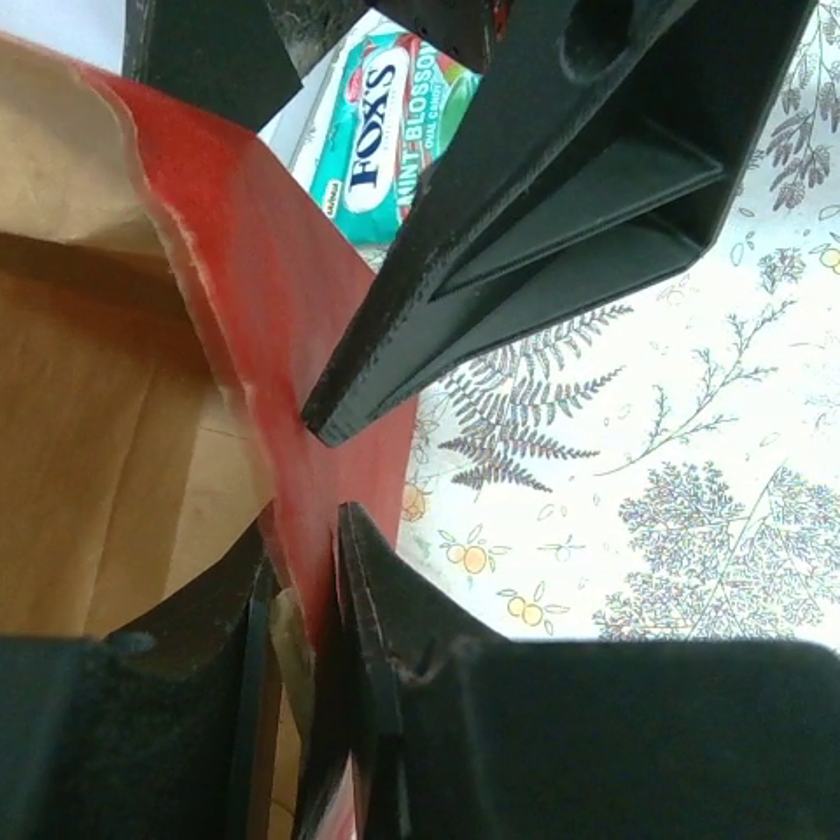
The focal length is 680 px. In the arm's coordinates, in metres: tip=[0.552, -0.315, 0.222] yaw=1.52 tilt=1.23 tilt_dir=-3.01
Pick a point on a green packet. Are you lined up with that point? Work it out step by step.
Green packet: at (405, 97)
Going straight down, the gripper lands at: (506, 585)
Gap right in the picture ≈ -0.026 m
Gap up in the picture ≈ 0.262 m
Picture right, in the arm's axes = (cos(yaw), sin(yaw)) = (cos(1.52), sin(1.52)) = (0.051, 0.999)
Picture up, in the arm's axes = (-sin(yaw), cos(yaw)) = (-0.999, 0.051)
Move = gap right × picture right + gap up × picture up = -0.026 × (0.051, 0.999) + 0.262 × (-0.999, 0.051) = (-0.263, -0.013) m
Target = tip + move = (0.552, -0.315) + (-0.263, -0.013) = (0.289, -0.328) m
Length of the move = √((-0.263)² + (-0.013)²) = 0.263 m
Lined up (within 0.02 m)? 0.263 ≥ 0.02, so no
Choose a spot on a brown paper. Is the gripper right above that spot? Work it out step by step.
Brown paper: at (0, 445)
Going straight down, the gripper lands at: (506, 585)
Gap right in the picture ≈ -0.145 m
Gap up in the picture ≈ 0.042 m
Picture right, in the arm's axes = (cos(yaw), sin(yaw)) = (cos(1.52), sin(1.52)) = (0.051, 0.999)
Picture up, in the arm's axes = (-sin(yaw), cos(yaw)) = (-0.999, 0.051)
Move = gap right × picture right + gap up × picture up = -0.145 × (0.051, 0.999) + 0.042 × (-0.999, 0.051) = (-0.049, -0.143) m
Target = tip + move = (0.552, -0.315) + (-0.049, -0.143) = (0.503, -0.458) m
Length of the move = √((-0.049)² + (-0.143)²) = 0.151 m
Lined up (within 0.02 m)? 0.151 ≥ 0.02, so no
